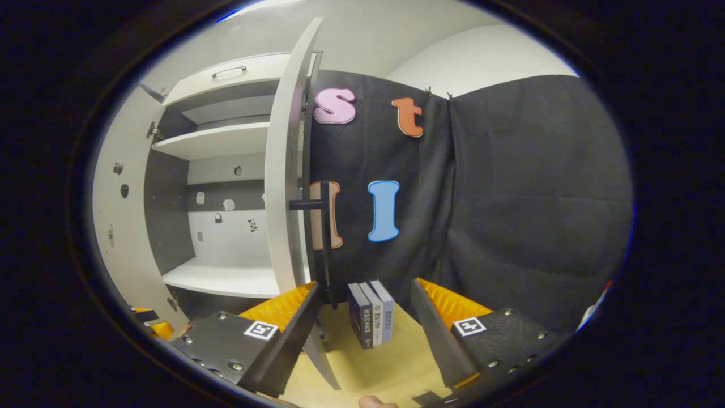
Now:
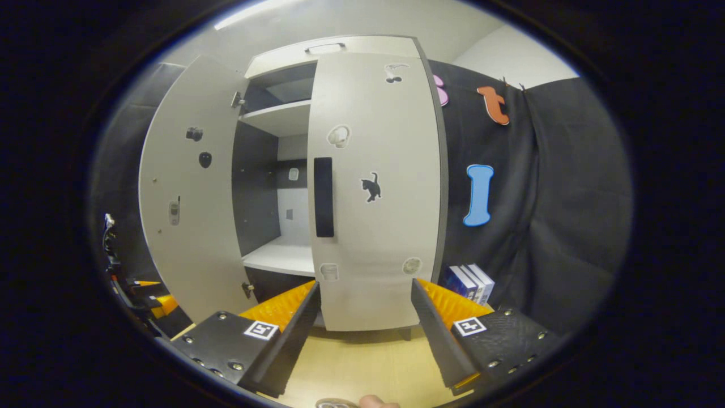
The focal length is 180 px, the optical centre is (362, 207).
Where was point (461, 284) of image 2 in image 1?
[355, 302]
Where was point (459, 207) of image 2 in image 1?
[359, 225]
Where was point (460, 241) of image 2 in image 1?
[364, 257]
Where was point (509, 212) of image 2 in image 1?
[420, 224]
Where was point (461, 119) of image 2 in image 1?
[366, 134]
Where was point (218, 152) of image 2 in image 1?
[133, 182]
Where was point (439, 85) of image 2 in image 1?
[350, 100]
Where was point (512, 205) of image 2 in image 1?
[424, 217]
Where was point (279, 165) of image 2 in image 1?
[189, 189]
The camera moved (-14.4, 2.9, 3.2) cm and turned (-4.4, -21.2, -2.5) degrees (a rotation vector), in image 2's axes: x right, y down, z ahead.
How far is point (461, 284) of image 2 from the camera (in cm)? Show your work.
Same point in image 1: (355, 302)
Lens distortion: too large to triangulate
Depth ≈ 40.3 cm
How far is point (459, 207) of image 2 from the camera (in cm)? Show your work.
Same point in image 1: (359, 225)
Lens distortion: too large to triangulate
Depth ≈ 70.2 cm
